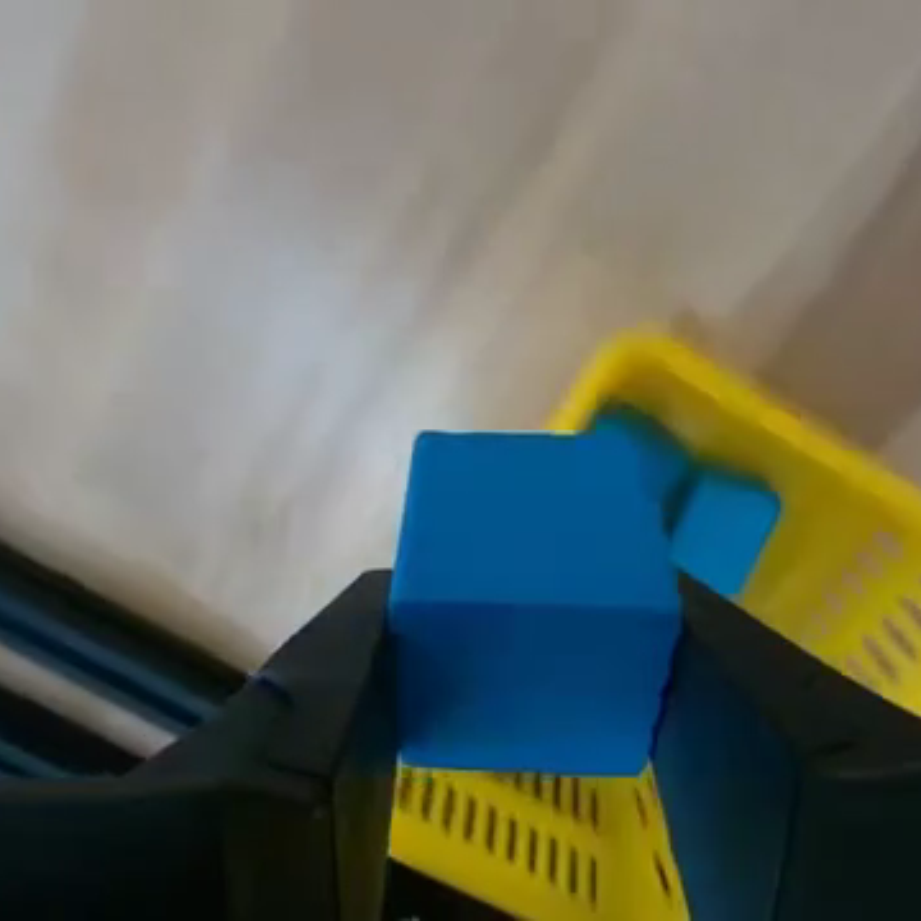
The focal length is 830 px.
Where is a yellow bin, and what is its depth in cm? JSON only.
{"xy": [901, 592], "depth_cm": 20.9}
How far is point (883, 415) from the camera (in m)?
0.224
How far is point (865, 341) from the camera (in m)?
0.216
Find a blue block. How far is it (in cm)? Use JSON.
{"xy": [530, 610], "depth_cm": 8.7}
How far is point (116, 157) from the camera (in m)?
0.212
